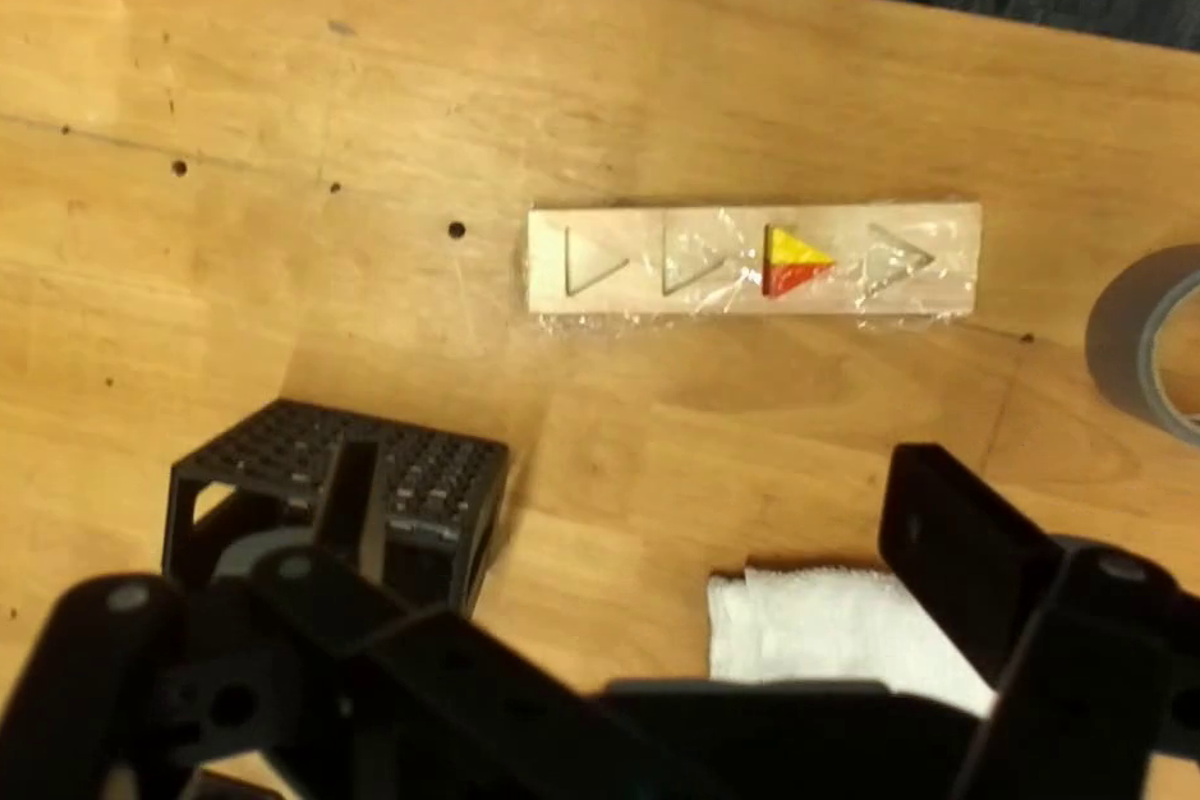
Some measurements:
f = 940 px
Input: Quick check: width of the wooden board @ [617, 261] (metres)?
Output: 0.053
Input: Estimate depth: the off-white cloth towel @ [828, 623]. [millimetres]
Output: 487
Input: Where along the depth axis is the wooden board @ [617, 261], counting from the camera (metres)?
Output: 0.476
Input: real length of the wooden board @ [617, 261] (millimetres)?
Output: 218
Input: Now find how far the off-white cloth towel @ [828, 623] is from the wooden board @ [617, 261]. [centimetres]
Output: 21.8
